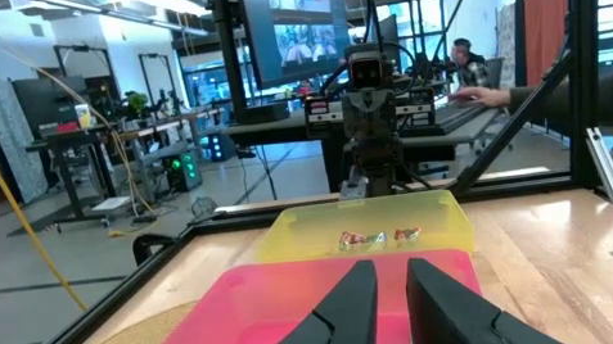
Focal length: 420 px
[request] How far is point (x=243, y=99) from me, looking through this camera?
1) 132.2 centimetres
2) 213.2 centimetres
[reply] 1) 132.2 centimetres
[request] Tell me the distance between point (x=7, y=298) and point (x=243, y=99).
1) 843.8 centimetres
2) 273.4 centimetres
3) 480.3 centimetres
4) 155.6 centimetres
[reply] 2) 273.4 centimetres
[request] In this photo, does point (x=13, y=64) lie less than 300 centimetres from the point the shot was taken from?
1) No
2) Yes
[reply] 1) No
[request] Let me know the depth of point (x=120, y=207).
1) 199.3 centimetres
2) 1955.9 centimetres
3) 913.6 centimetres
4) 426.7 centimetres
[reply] 4) 426.7 centimetres
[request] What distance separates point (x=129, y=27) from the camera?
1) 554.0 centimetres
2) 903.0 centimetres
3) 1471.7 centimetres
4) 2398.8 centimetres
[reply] 1) 554.0 centimetres
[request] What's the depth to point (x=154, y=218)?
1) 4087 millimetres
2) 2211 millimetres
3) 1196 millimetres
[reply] 1) 4087 millimetres
